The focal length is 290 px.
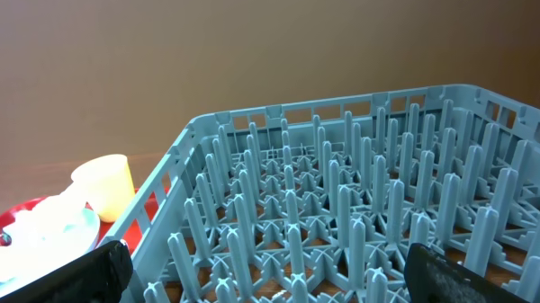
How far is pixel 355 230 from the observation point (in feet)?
0.88

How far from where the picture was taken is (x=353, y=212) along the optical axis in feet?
1.22

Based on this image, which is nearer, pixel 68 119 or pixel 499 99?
pixel 499 99

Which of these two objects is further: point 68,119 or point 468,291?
point 68,119

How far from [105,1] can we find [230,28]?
24.2cm

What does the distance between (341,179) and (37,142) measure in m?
0.68

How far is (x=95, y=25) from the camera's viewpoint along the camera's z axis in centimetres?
55.8

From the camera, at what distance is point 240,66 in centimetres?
58.0

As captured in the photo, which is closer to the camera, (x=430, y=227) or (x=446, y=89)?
(x=430, y=227)

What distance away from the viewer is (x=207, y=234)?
0.36 meters

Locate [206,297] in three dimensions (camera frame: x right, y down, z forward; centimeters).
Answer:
(-6.5, 14.9, 29.6)

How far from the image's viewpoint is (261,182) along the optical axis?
0.47m

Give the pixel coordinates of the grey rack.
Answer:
[341,195]

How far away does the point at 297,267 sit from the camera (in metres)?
0.30

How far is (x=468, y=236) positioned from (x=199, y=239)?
296 mm

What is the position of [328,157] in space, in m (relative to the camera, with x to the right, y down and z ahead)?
(0.090, 0.010, 0.455)

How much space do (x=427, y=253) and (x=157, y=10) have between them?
1.984 feet

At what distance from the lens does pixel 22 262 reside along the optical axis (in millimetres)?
370
